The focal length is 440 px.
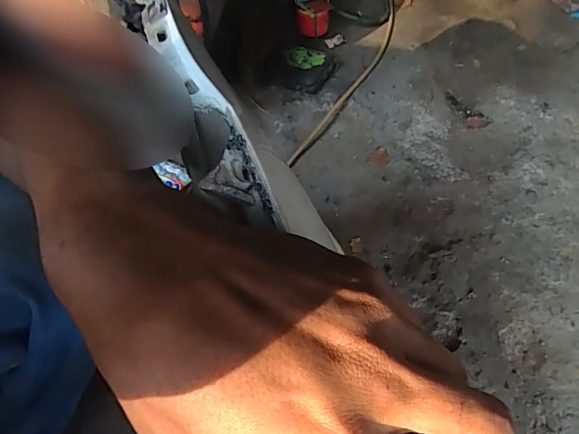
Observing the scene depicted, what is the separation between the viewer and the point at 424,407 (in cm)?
13.4

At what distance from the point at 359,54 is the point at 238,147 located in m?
0.833

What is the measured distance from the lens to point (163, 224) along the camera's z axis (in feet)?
0.511

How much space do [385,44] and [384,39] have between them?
0.079ft

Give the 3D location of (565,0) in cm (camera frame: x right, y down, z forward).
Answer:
(67.3, -53.0, 100.7)

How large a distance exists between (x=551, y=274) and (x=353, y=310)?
0.644m

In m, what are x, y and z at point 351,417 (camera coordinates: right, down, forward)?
(0.018, 0.057, 0.124)

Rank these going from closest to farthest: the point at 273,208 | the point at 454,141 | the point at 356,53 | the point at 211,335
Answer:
the point at 211,335 < the point at 273,208 < the point at 454,141 < the point at 356,53

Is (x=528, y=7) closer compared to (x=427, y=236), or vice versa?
(x=427, y=236)

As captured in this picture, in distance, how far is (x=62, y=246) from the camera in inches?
6.18

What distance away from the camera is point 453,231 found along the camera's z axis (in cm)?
70.7

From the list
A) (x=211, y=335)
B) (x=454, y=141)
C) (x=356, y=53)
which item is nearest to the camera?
(x=211, y=335)

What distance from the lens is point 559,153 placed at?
2.561 ft

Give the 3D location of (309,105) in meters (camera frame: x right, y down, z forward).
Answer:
(0.047, -0.226, 0.912)

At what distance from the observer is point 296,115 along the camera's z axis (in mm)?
911

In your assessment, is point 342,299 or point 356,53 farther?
point 356,53

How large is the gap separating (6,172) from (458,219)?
630 mm

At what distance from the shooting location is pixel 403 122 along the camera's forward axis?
2.808ft

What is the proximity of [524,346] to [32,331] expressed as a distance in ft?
1.976

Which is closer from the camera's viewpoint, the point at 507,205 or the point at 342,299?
the point at 342,299

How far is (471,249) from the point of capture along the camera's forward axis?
68.3cm

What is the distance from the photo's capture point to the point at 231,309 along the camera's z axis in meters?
0.138

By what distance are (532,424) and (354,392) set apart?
0.553 meters
